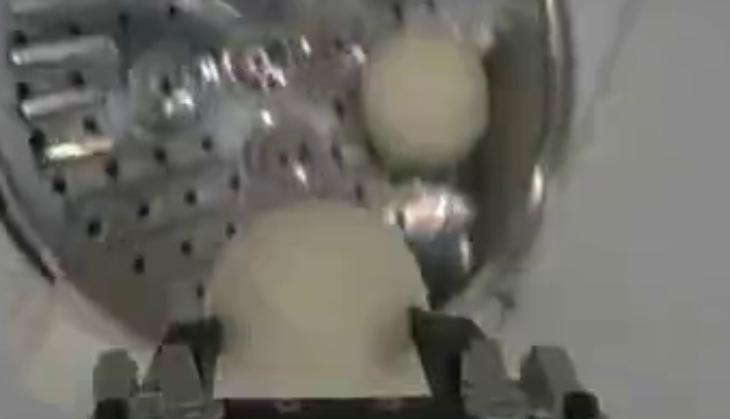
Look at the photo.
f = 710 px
Nearer to camera: the steel steamer at <70, 39>, or the point at <595, 1>?
[A] the point at <595, 1> [B] the steel steamer at <70, 39>
B
Of the point at <139, 178> and the point at <696, 344>, which has the smaller depth?
[A] the point at <139, 178> [B] the point at <696, 344>
A
camera-to-point at <582, 63> minus camera-to-point at <683, 238>?
[A] 0.148 m [B] 0.091 m [C] 0.056 m
A
What's the depth of the point at <7, 128> in this frame?
[A] 0.455 m [B] 0.290 m [C] 0.712 m
B
Guess how far the point at <128, 147> is from the lens.
[A] 0.321 m [B] 0.227 m
A
